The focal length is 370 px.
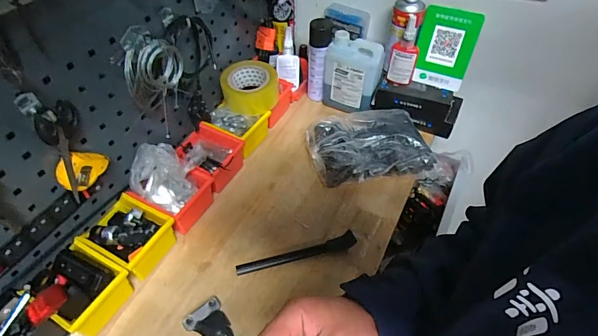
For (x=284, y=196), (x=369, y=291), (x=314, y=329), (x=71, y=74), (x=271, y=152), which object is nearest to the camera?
(x=314, y=329)

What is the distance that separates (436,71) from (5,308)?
876 mm

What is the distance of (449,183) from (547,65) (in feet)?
1.038

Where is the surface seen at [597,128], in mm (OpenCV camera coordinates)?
(210, -28, 261)

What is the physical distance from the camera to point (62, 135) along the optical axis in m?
0.513

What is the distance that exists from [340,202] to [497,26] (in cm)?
45.8

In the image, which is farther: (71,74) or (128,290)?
(128,290)

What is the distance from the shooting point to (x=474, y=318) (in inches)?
10.74

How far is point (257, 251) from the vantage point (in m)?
0.661

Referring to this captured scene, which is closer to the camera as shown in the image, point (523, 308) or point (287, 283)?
point (523, 308)

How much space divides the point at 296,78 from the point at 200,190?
39.9cm

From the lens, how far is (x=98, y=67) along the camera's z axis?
0.557 metres

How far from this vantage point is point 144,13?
1.930 feet

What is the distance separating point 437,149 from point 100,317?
2.480 feet

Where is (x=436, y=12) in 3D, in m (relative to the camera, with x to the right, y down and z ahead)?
(0.277, -0.314, 0.748)

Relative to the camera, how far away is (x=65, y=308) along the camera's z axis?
1.710 feet

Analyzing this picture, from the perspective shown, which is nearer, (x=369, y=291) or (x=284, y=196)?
(x=369, y=291)

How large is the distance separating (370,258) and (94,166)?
1.568 feet

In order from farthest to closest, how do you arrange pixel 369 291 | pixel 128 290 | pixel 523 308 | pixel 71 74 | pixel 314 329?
pixel 128 290
pixel 71 74
pixel 369 291
pixel 314 329
pixel 523 308

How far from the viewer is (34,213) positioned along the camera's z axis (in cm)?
54.6

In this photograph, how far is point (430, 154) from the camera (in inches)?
29.64

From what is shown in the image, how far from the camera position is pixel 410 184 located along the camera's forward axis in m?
0.780

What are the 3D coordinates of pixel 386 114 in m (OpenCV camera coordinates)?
(0.194, -0.119, 0.819)
